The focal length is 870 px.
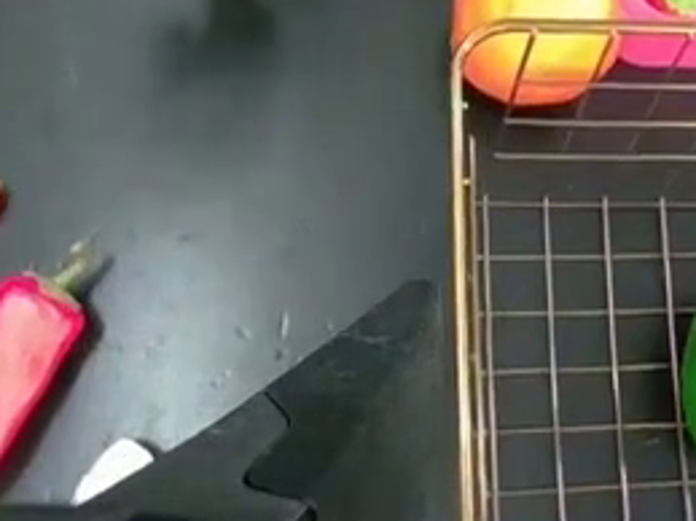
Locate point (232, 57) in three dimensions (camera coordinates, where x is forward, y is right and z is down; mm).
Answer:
(411, -51, -93)

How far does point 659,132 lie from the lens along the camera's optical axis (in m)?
0.405

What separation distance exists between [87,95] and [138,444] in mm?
151

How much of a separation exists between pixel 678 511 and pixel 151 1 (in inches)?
12.92

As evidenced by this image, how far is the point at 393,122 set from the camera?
0.406 metres

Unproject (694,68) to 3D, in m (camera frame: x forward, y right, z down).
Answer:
(0.411, 0.172, -0.096)

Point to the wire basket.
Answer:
(608, 428)

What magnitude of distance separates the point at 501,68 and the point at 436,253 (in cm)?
8.8

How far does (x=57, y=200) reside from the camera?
398 millimetres

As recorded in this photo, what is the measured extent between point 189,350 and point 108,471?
0.055m

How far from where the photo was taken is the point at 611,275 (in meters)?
0.390

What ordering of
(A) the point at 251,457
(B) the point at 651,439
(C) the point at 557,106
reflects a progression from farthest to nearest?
(C) the point at 557,106
(B) the point at 651,439
(A) the point at 251,457

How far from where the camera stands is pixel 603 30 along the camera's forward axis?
0.283 m

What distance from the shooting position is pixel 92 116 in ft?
1.331

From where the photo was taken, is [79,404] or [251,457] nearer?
[251,457]

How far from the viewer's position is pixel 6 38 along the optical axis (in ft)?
1.352

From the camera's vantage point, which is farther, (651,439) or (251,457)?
(651,439)

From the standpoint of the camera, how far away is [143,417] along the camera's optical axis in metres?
0.382
